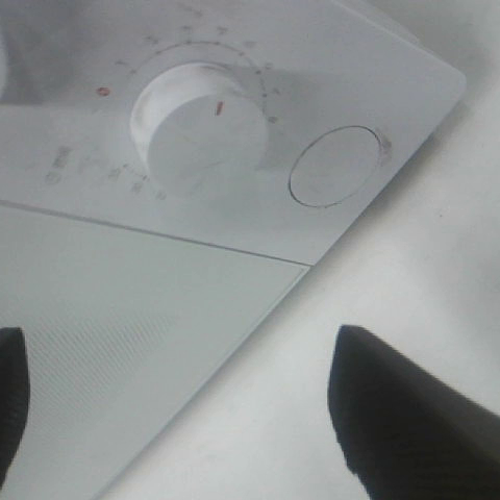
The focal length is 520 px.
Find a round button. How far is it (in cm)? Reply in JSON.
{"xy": [333, 168], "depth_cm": 18.6}
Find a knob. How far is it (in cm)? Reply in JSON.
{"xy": [191, 129], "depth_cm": 13.8}
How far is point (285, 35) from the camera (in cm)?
14.6
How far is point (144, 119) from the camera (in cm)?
14.2
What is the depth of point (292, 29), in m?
0.145
